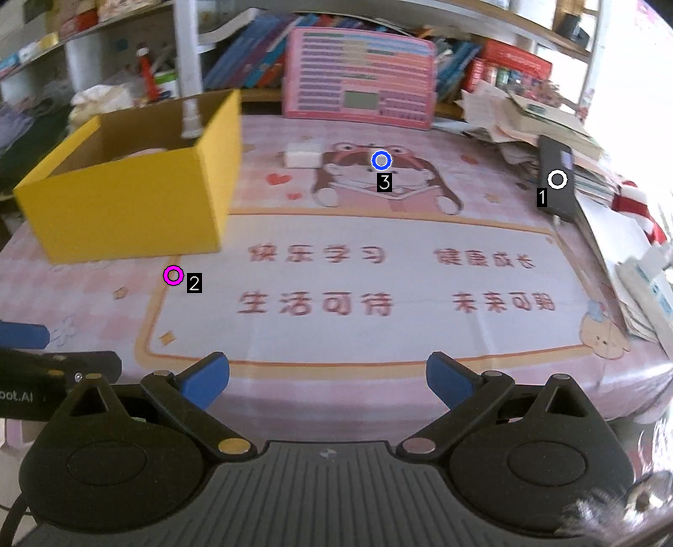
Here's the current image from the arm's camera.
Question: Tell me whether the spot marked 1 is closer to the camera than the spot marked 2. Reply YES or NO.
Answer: NO

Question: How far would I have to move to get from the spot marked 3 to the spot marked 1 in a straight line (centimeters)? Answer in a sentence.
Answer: The segment joining the spot marked 3 and the spot marked 1 has a length of 31.2 cm.

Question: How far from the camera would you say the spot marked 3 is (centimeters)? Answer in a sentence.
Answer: The estimated depth of the spot marked 3 from the camera is 43.9 cm.

